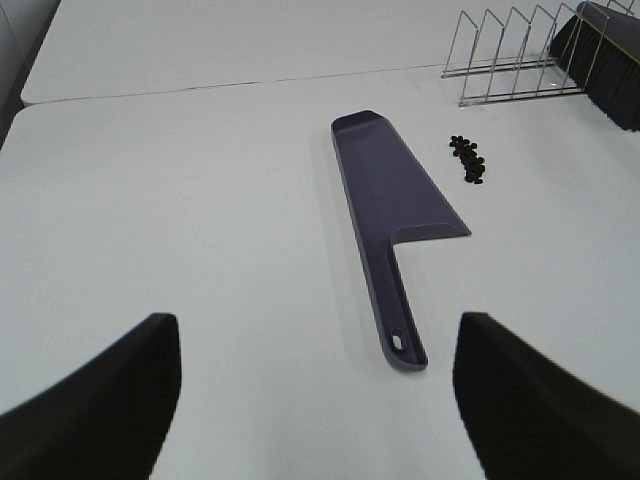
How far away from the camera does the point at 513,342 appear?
101 mm

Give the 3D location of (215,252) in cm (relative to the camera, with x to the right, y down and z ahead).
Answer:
(-9.5, 3.2, 45.8)

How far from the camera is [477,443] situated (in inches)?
4.26

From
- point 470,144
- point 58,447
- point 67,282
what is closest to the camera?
point 58,447

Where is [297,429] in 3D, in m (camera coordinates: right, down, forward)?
(-0.014, 0.148, 0.349)

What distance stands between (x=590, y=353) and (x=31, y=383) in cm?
42.6

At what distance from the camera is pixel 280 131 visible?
1.901 ft

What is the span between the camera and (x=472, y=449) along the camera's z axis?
1.108 ft

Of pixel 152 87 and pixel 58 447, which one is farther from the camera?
pixel 152 87

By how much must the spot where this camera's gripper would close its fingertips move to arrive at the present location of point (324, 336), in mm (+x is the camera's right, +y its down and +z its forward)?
(5, 64, 277)

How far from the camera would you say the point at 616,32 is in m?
0.575

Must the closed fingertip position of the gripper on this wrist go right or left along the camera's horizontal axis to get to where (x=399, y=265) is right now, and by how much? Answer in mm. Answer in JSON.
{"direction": "right", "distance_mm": 73}

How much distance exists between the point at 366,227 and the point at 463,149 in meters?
0.160

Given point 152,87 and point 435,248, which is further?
point 152,87

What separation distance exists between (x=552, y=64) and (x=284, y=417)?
576mm

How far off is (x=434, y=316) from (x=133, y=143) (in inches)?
15.13

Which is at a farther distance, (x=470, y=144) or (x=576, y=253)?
(x=470, y=144)

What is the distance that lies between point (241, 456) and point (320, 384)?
2.88 inches

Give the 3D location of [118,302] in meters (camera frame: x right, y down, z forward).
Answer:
(-0.170, 0.072, 0.423)

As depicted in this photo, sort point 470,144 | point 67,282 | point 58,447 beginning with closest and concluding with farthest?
point 58,447 < point 67,282 < point 470,144

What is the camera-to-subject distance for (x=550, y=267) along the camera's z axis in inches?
17.36

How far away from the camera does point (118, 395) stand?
0.086 meters

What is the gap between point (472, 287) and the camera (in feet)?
1.402

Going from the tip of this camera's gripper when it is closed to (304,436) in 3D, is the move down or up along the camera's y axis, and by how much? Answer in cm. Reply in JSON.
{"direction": "down", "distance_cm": 12.0}

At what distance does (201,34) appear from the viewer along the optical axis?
2.421ft

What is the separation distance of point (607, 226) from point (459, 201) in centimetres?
13.6

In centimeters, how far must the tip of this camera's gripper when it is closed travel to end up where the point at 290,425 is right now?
25.7
